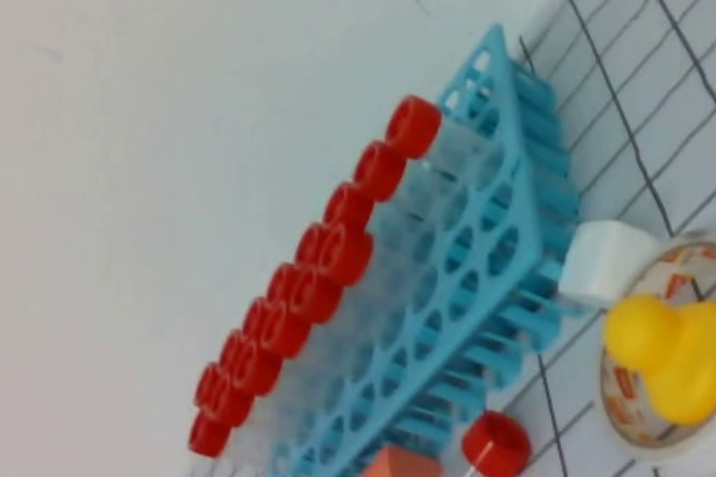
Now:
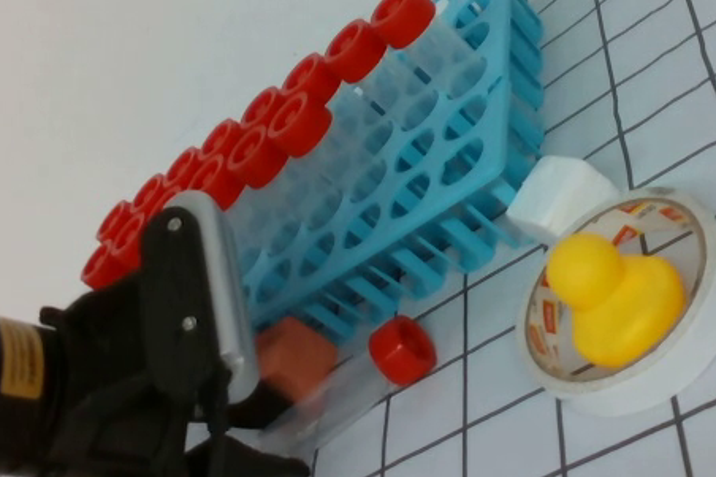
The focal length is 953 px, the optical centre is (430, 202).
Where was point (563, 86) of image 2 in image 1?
[585, 145]
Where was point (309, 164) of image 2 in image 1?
[365, 287]
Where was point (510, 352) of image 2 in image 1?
[599, 426]
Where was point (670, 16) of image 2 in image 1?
[667, 54]
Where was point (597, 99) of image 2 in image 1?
[619, 151]
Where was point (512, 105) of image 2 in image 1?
[537, 182]
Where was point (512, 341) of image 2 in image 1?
[597, 415]
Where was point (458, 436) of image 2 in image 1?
out of view
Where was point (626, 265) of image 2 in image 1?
[680, 318]
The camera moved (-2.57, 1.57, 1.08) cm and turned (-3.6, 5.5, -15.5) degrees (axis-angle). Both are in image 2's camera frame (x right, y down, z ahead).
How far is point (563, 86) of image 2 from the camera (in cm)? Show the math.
In image 1: (585, 145)
Lens distortion: small
Corrected for the turn = (585, 145) rotated by (3.6, -5.5, 15.5) degrees = (511, 117)
Disparity in x = 511 - 563 = -52 px
Pixels from centre = 511 - 430 = 81 px
Depth = (focal length × move right - pixels from centre × move ahead) / disparity = (953 × (-2.57) - 81 × 1.08) / (-52) = (-2449.21 - 87.48) / (-52) = -2536.69 / (-52) = 48.8 cm
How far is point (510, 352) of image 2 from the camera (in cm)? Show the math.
In image 1: (599, 426)
Lens distortion: small
Corrected for the turn = (599, 426) rotated by (3.6, -5.5, 15.5) degrees = (449, 386)
Disparity in x = 449 - 510 = -61 px
Pixels from centre = 449 - 430 = 19 px
Depth = (focal length × move right - pixels from centre × move ahead) / disparity = (953 × (-2.57) - 19 × 1.08) / (-61) = (-2449.21 - 20.52) / (-61) = -2469.73 / (-61) = 40.5 cm
